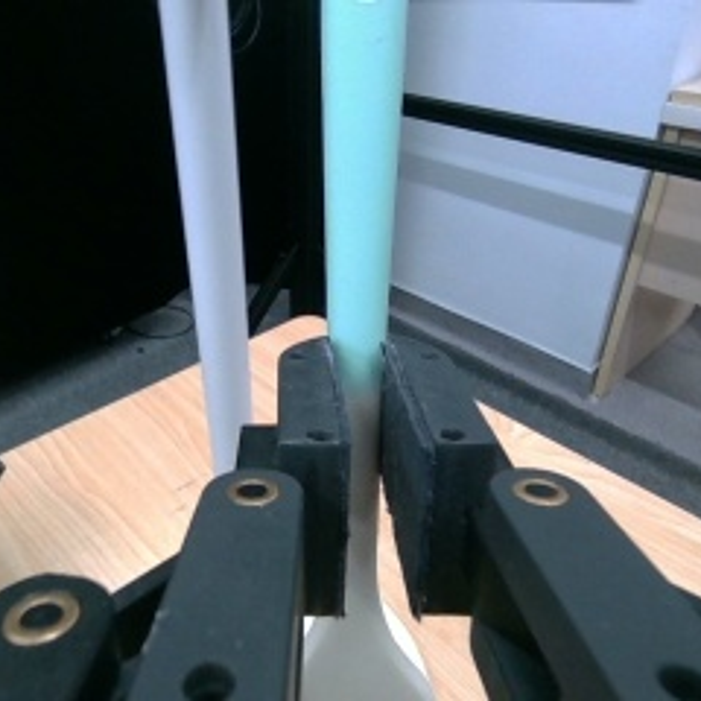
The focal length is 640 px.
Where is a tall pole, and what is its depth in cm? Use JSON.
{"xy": [208, 205], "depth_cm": 19.6}
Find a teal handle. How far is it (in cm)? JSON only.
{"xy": [363, 176], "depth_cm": 8.6}
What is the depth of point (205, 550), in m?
0.06
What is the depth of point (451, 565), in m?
0.08
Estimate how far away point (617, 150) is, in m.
1.01
